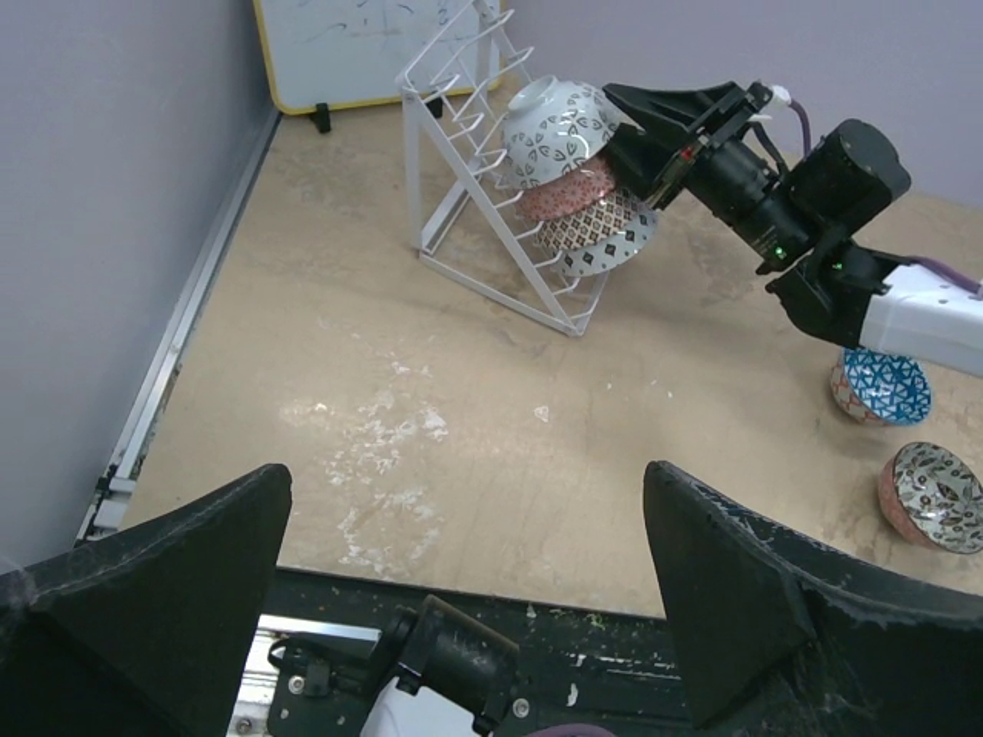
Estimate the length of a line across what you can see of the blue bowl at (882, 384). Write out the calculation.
Physical span ≈ 11.8 cm
Opposite edges: (832, 384), (931, 392)
Span in pixels = √((931 - 832)² + (392 - 384)²) = 99 px
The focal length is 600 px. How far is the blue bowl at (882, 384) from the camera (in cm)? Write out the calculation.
Depth = focal length × physical span / span in pixels = 600 × 11.8 / 99 = 71.5 cm
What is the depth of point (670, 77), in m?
0.840
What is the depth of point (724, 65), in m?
0.818
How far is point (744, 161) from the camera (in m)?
0.479
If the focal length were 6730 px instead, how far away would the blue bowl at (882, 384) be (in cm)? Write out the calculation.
Depth = focal length × physical span / span in pixels = 6730 × 11.8 / 99 = 802.2 cm
